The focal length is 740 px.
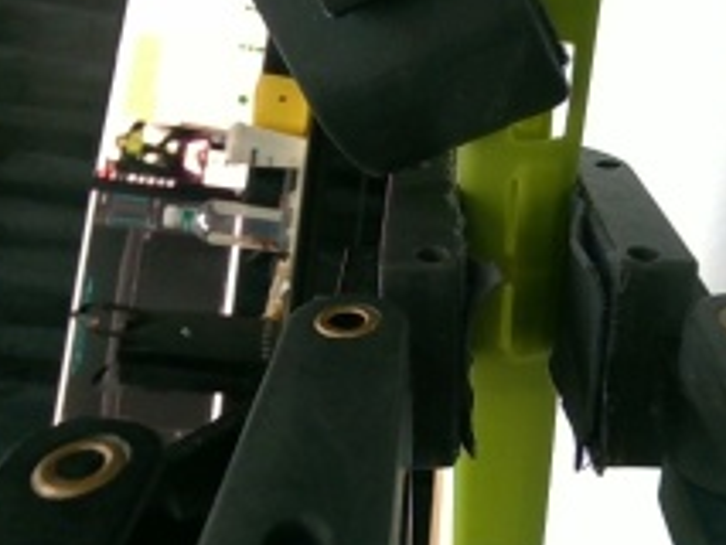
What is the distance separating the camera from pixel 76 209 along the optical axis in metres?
2.188

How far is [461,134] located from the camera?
2.98 inches

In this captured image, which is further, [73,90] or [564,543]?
[73,90]

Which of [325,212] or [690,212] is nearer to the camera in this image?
[690,212]

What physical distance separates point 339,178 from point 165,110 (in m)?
0.465

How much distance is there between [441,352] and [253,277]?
5.452 ft

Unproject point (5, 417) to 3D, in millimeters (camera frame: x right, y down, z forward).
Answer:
(-947, 385, 2124)

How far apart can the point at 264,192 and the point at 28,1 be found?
1.093 metres

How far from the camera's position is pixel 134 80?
1790 mm

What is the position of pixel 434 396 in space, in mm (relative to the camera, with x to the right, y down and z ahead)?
(8, 14, 85)

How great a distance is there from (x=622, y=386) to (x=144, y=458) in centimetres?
5.0

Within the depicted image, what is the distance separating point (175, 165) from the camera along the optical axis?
176.1cm

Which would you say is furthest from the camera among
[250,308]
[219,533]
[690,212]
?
[250,308]

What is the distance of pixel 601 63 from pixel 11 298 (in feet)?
7.013

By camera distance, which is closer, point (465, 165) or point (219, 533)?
point (219, 533)

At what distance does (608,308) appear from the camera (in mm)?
81

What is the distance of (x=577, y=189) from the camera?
9.6 centimetres

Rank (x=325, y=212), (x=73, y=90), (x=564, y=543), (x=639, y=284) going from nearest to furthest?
(x=639, y=284) → (x=564, y=543) → (x=325, y=212) → (x=73, y=90)

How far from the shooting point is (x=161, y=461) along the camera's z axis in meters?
0.067

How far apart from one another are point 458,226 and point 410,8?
0.092 ft

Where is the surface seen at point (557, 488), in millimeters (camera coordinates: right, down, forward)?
(84, 93, 315)

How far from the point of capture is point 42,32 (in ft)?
7.416

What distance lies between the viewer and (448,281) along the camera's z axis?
0.267 ft
